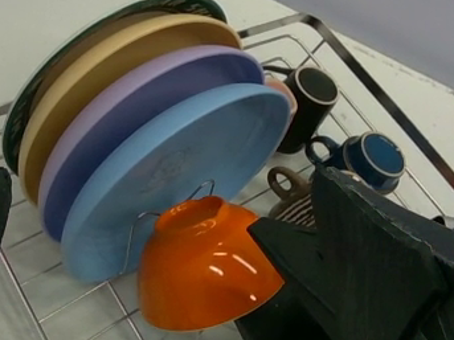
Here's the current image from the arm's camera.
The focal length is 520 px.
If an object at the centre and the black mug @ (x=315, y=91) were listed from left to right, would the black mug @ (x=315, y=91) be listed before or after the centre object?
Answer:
after
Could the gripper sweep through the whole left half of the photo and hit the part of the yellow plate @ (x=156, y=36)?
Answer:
yes
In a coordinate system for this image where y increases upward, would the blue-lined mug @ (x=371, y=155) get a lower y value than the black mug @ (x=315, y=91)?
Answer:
yes
